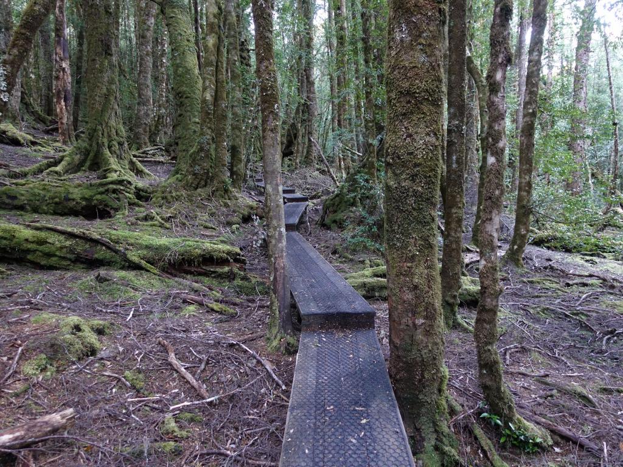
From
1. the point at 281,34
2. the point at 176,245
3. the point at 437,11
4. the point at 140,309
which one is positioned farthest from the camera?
the point at 281,34

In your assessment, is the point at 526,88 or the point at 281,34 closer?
the point at 526,88

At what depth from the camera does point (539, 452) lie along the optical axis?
2840mm

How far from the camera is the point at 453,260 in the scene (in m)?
4.58

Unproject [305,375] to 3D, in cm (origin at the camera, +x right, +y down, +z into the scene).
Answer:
(-5, 122, 312)

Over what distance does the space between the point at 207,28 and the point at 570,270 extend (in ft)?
34.2

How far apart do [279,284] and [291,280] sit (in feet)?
3.69

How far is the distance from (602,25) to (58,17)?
16.8m

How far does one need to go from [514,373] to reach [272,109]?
13.2 feet

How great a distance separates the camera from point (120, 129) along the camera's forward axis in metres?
9.76

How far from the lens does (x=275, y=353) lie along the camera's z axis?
13.0 feet

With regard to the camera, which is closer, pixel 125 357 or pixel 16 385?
pixel 16 385

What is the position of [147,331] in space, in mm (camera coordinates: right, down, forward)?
(-1866, 1111, 4133)

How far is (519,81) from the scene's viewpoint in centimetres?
1625

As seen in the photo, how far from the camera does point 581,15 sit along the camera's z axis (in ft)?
28.2

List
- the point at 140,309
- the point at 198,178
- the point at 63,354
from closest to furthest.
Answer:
1. the point at 63,354
2. the point at 140,309
3. the point at 198,178

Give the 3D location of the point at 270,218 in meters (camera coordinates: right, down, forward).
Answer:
(-0.48, -0.17, 4.25)

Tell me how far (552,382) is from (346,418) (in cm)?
264

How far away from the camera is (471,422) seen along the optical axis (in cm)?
299

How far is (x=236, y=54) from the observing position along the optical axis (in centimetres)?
1023

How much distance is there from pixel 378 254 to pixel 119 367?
5916mm

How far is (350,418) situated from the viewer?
8.46ft
